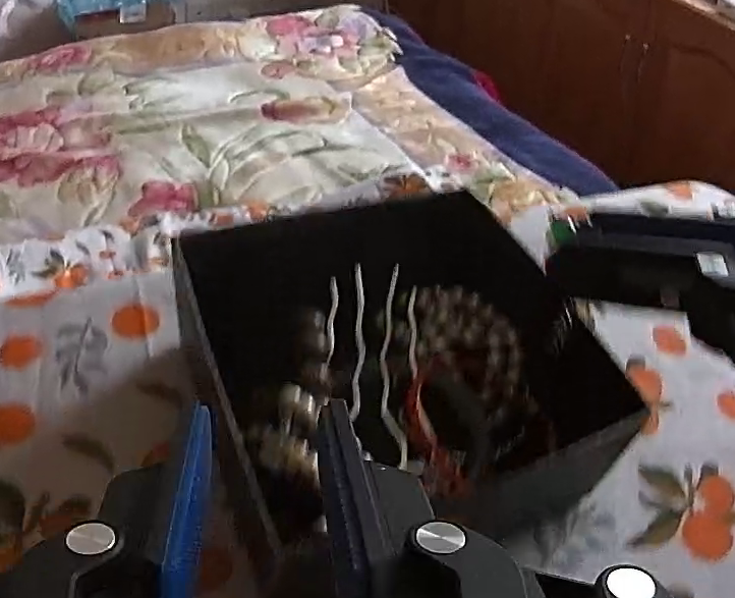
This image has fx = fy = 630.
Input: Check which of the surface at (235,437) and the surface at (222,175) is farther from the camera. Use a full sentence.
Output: Of the surface at (235,437) and the surface at (222,175), the more remote from the camera is the surface at (222,175).
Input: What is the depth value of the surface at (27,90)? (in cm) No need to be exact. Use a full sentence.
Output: Seen from the camera, the surface at (27,90) lies at a depth of 102cm.
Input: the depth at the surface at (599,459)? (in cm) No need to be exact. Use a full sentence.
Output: The scene depth at the surface at (599,459) is 19cm.
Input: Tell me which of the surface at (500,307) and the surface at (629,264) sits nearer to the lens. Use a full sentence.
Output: Of the surface at (500,307) and the surface at (629,264), the lower depth value goes to the surface at (629,264).
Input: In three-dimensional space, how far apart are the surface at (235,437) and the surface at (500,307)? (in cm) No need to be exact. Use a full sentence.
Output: The 3D distance between the surface at (235,437) and the surface at (500,307) comes to 13cm.
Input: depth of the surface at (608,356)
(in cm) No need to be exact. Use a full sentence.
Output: The depth of the surface at (608,356) is 20cm.
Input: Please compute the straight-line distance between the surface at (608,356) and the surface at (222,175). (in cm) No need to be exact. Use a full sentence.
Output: In the real scene, the surface at (608,356) and the surface at (222,175) are separated by 75cm, point to point.
